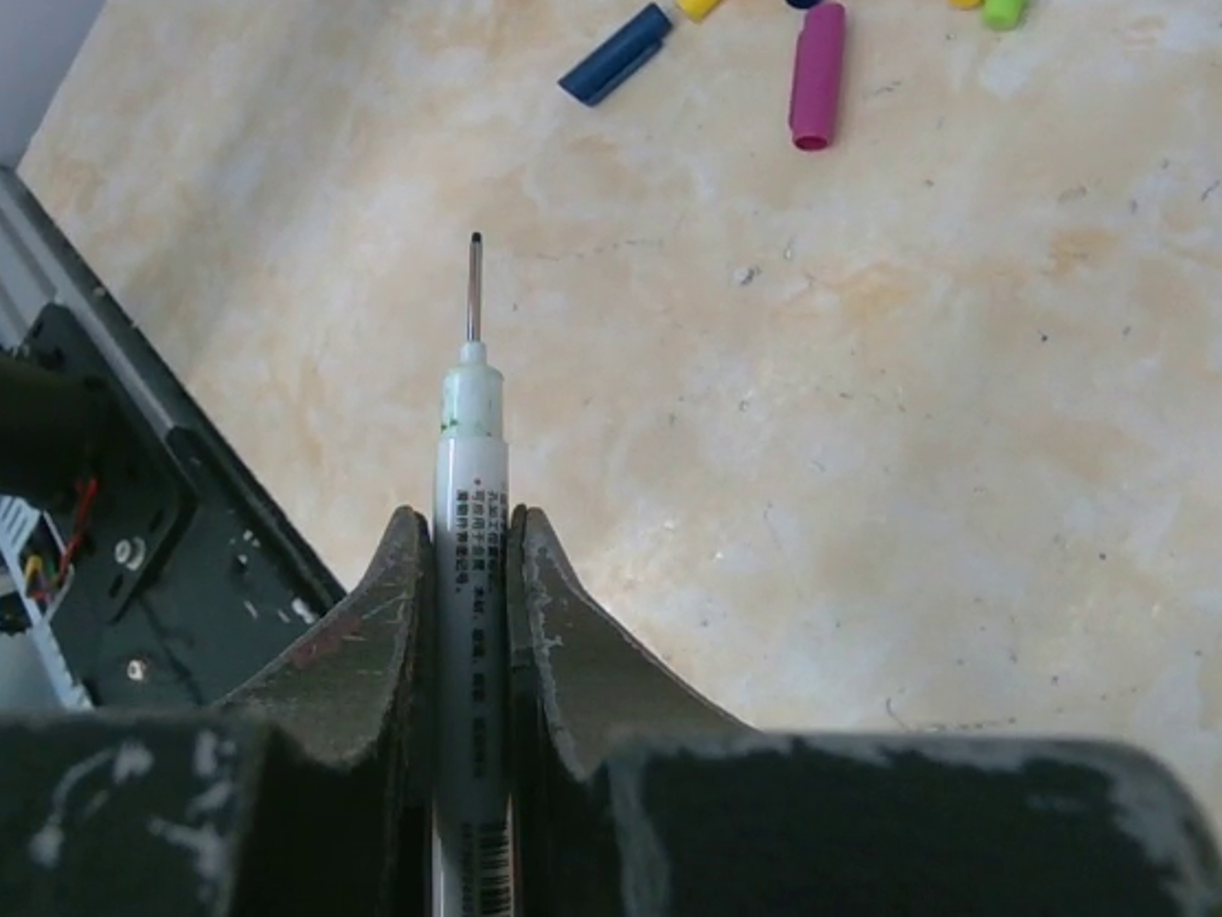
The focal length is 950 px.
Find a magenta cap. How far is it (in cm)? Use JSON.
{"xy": [821, 34], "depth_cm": 27.1}
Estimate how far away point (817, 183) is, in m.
0.272
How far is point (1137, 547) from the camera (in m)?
0.203
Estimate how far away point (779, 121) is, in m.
0.284
